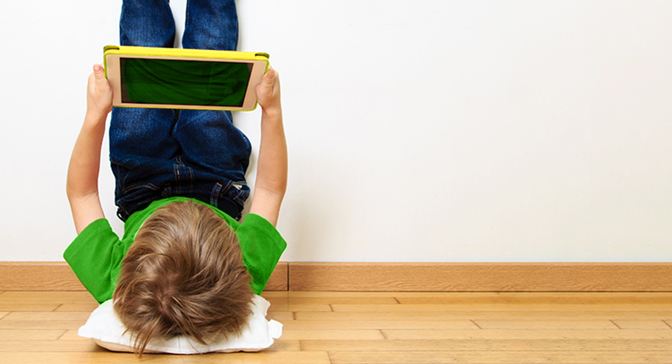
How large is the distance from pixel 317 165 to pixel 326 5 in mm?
369

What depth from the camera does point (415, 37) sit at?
46.8 inches

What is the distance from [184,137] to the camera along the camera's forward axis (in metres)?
1.09

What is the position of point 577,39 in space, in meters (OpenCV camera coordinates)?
(0.58, -0.35, 1.22)

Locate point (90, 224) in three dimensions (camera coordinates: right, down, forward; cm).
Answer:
(-42, 7, 87)

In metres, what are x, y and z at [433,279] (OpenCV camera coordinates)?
(0.23, 0.23, 1.19)

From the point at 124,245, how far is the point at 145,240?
0.51ft

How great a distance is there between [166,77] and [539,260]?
95 cm

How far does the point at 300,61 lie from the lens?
3.83 feet

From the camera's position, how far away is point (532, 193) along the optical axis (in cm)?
122

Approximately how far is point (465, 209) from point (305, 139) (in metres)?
0.42

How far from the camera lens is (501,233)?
122cm

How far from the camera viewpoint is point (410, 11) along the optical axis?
118cm

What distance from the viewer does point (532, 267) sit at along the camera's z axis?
1.20 metres

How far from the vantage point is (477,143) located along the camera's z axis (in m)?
1.21

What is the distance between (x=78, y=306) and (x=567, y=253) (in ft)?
3.62

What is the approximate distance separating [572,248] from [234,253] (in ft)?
2.88

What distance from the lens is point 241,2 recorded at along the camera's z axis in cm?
115
